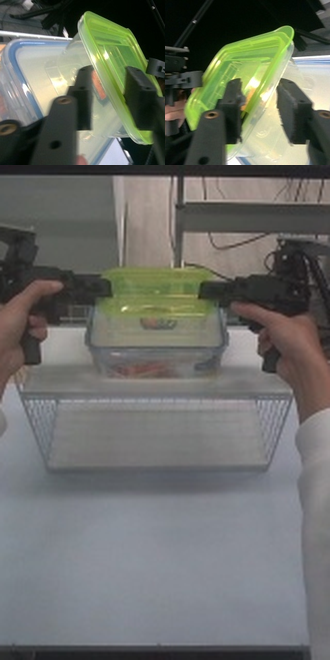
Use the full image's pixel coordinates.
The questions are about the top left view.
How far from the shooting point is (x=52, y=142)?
53mm

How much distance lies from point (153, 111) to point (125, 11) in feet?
4.39

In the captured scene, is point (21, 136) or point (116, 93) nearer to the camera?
point (21, 136)

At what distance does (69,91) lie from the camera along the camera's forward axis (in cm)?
8.7

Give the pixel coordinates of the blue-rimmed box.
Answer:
[15, 64]

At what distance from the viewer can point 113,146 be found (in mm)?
616

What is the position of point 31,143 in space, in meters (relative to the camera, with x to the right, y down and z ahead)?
(-0.021, 0.026, 0.065)

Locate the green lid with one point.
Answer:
[115, 58]

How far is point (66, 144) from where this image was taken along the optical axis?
0.169 feet

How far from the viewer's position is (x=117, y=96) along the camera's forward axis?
125mm

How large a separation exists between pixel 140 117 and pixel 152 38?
4.071ft

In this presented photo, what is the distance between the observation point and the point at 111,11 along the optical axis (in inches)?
50.64

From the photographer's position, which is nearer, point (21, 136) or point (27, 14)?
point (21, 136)

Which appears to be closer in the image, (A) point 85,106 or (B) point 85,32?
(A) point 85,106

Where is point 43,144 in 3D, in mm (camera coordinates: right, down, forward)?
(-13, 21, 53)

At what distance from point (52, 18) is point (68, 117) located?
155.2 centimetres

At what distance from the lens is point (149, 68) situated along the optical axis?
207 mm

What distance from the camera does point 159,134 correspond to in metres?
0.07

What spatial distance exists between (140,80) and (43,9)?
1513 mm
